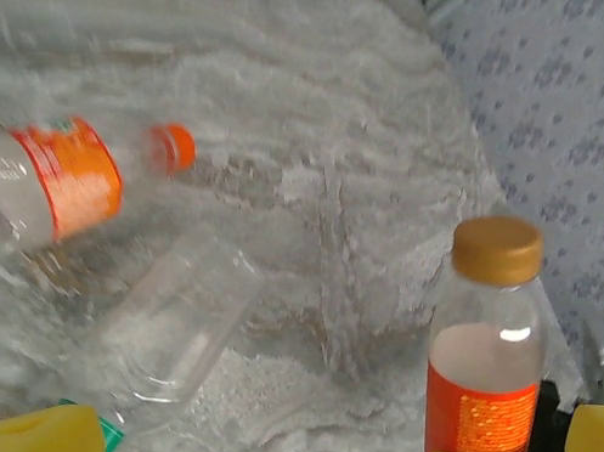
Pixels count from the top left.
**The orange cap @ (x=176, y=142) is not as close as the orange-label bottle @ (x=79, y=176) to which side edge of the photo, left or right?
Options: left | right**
left

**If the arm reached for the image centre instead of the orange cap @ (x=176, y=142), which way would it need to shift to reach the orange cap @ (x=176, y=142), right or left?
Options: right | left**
left

